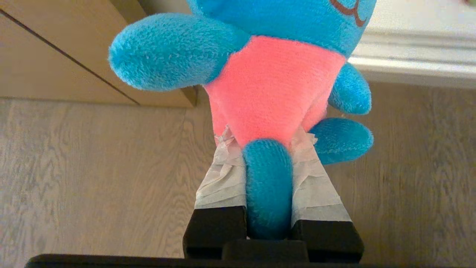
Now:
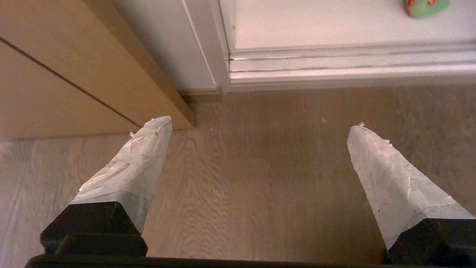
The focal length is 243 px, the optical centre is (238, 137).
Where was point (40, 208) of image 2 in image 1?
[14, 178]
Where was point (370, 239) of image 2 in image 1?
[377, 256]
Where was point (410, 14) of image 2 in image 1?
[468, 1]
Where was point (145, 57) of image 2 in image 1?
[136, 13]
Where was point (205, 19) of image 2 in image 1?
out of view
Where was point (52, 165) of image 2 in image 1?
[31, 131]
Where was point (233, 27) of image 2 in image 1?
out of view
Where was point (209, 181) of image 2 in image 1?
[205, 170]
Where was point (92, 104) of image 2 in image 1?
[71, 67]
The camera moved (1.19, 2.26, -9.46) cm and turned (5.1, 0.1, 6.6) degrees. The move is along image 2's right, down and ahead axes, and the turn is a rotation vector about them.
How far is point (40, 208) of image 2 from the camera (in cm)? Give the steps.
Same point in image 1: (14, 178)
Lens distortion: small
Corrected for the turn = (14, 178) rotated by (-5.1, -0.1, -6.6) degrees = (15, 227)
Disparity in x = 15 - 40 = -25 px
Pixels from centre = 15 - 238 = -223 px
Depth = (focal length * move right - pixels from centre * move ahead) / disparity = (243 * 1.19 - (-223) * (-9.46)) / (-25) = (289.17 - 2109.58) / (-25) = -1820.41 / (-25) = 72.8 cm
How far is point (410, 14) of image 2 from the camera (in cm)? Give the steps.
Same point in image 1: (468, 1)
Lens distortion: small
Corrected for the turn = (468, 1) rotated by (-5.1, -0.1, -6.6) degrees = (441, 5)
Disparity in x = 441 - 410 = 31 px
Pixels from centre = 441 - 238 = 203 px
Depth = (focal length * move right - pixels from centre * move ahead) / disparity = (243 * 1.19 - 203 * (-9.46)) / 31 = (289.17 - (-1920.38)) / 31 = 2209.55 / 31 = 71.3 cm
